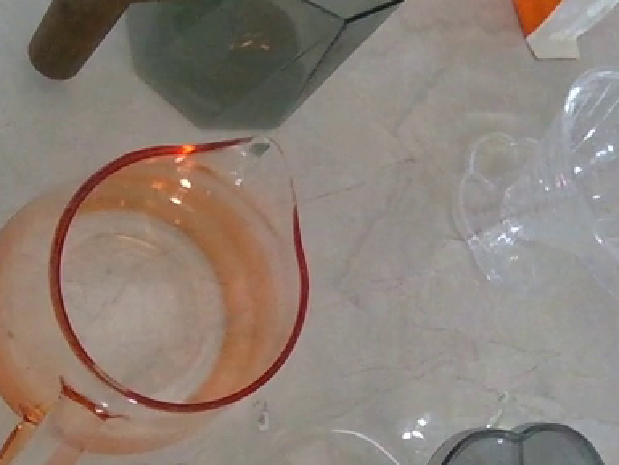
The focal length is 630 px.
1. is pixel <526, 115> more distant from the lens than pixel <359, 333>
Yep.
2. is pixel <132, 219> more distant from the lens than pixel <428, 174>
Nope.
3. is pixel <164, 126> more distant from the lens than pixel <524, 126>
Nope.
4. camera to pixel <502, 110> distance pls
39.0cm.
5. Estimate the true distance between pixel <132, 219> and pixel <164, 126>.
4.6cm.
